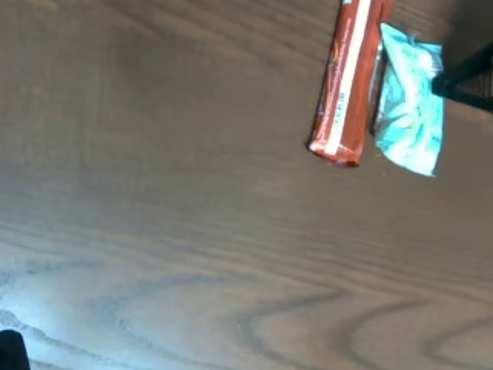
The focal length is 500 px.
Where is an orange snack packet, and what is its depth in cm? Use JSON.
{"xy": [338, 137], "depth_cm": 44.1}
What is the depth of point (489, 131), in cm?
50.1
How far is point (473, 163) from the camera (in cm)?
49.6
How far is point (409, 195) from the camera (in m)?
0.47
